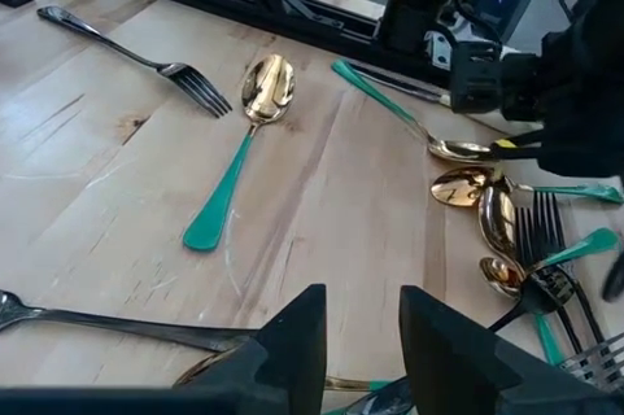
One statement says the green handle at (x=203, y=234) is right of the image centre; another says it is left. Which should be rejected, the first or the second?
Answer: the first
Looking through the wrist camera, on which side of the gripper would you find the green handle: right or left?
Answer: left
